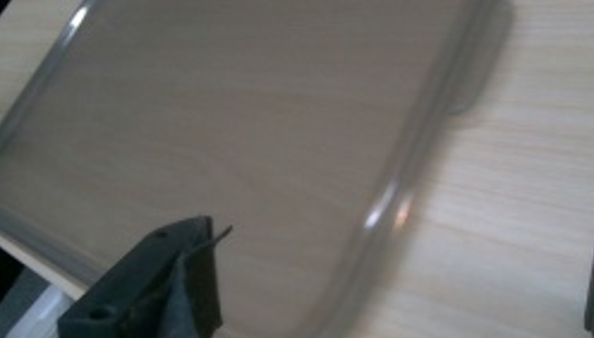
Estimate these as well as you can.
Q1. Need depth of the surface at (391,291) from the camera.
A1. About 156 mm.

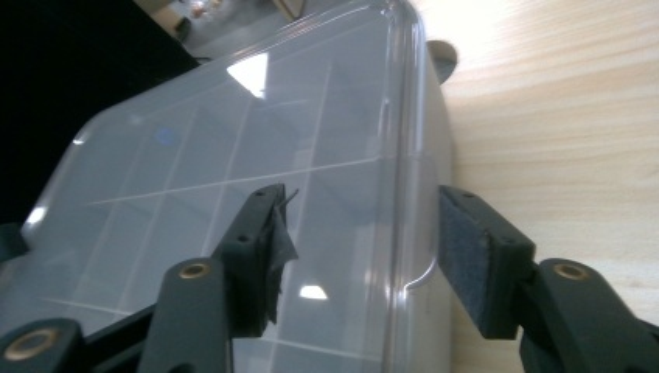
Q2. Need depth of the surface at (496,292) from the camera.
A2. About 71 mm.

